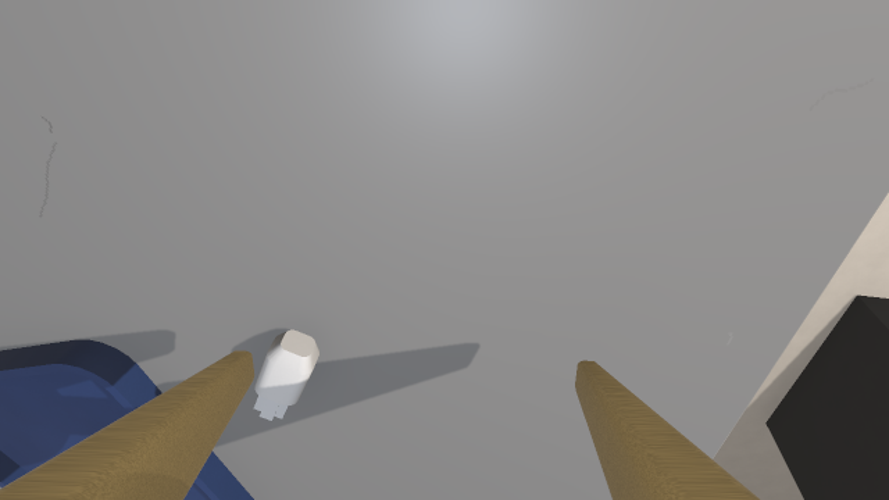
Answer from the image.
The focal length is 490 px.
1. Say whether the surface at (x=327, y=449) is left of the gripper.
Yes.
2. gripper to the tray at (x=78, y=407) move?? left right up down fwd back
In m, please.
Left 0.154 meters; down 0.056 meters; forward 0.054 meters.
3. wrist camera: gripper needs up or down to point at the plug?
Down.
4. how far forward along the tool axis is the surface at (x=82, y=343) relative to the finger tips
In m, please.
0.041 meters.
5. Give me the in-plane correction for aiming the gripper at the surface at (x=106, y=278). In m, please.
Left 0.111 meters; up 0.015 meters.
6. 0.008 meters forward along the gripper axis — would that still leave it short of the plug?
Yes.
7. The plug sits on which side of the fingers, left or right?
Left.
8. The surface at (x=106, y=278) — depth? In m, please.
0.172 meters.
